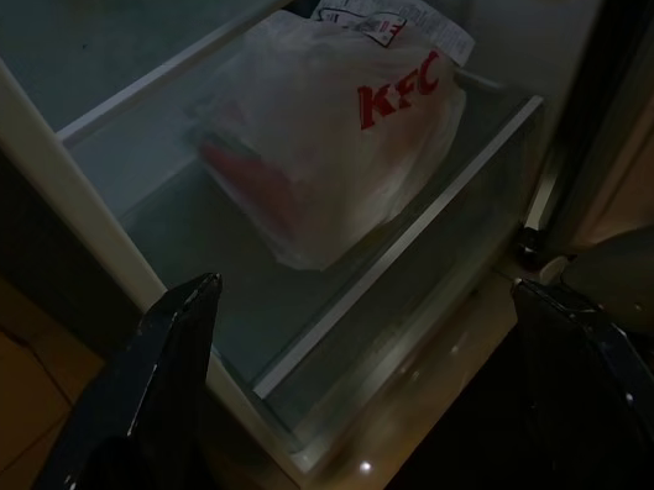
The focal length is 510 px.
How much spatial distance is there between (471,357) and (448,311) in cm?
7.6

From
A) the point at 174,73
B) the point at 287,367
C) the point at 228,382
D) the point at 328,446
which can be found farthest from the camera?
the point at 328,446

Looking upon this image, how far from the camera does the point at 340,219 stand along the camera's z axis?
439 millimetres

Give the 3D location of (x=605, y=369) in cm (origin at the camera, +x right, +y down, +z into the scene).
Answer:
(4.2, 1.9, 7.6)

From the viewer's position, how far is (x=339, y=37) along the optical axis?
457 mm

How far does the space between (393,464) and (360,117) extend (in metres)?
0.444

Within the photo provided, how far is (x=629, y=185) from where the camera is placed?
21.93 inches

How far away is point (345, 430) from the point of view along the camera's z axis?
60.5cm

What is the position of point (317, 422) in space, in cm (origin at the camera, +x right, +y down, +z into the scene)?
(-1.1, 20.2, 57.4)

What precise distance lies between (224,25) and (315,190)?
0.155m

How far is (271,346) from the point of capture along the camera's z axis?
1.385 feet

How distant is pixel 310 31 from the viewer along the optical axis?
45.5 cm

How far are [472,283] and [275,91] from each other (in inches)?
16.82

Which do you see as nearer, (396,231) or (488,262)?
(396,231)

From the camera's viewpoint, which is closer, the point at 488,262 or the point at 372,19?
the point at 372,19

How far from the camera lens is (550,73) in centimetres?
51.2

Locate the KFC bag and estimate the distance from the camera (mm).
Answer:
(333, 133), 417 mm

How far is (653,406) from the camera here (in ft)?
0.227
